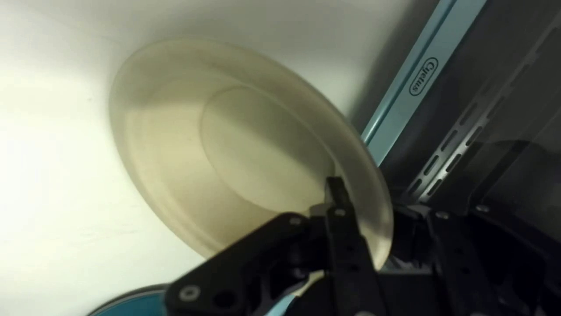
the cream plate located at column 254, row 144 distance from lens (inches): 7.3
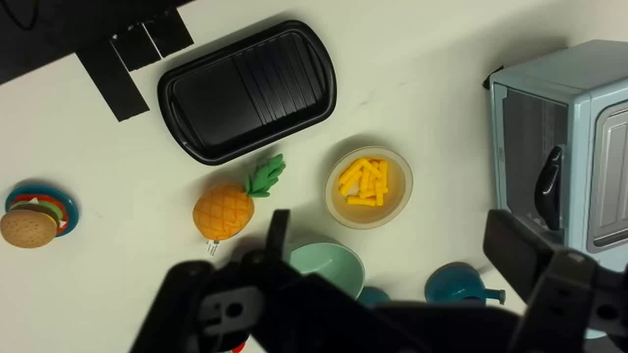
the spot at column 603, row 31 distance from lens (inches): 23.3
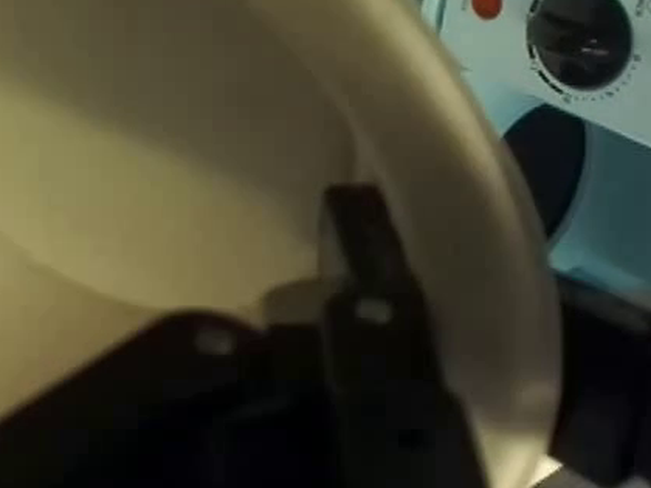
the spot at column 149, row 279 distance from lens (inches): 8.1
